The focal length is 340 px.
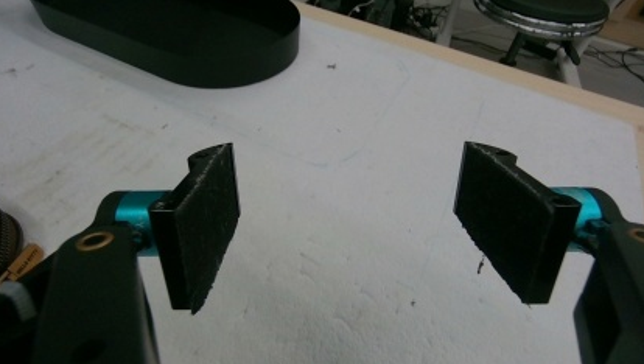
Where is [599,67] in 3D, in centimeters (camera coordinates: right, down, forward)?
(133.1, -54.8, 161.9)

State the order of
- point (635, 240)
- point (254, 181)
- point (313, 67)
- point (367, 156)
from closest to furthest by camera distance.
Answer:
point (635, 240)
point (254, 181)
point (367, 156)
point (313, 67)

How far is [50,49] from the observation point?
31.4 cm

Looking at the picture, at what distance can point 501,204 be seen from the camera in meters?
0.090

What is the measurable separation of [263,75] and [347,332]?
22.2cm

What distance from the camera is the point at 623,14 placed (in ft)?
5.744

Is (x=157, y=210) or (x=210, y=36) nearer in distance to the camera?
(x=157, y=210)

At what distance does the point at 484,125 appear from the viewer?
276 millimetres

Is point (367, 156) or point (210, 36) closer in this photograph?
point (367, 156)

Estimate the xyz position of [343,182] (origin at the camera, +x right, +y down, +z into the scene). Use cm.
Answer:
(1.4, 0.1, 22.5)

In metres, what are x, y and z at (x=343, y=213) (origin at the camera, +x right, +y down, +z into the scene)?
(0.013, 0.020, 0.208)

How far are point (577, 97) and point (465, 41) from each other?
1.669m

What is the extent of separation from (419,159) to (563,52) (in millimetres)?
1868

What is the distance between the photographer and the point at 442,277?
18.3cm

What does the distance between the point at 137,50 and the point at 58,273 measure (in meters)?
0.282

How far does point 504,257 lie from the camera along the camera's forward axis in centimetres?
8.9

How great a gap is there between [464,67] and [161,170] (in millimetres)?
298

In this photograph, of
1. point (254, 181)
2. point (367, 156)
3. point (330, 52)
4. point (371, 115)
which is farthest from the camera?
point (330, 52)

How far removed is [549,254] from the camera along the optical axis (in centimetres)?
7.6

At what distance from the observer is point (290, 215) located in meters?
0.204

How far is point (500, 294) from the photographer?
179 millimetres

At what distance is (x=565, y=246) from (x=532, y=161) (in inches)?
8.06

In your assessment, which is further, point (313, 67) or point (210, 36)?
point (210, 36)
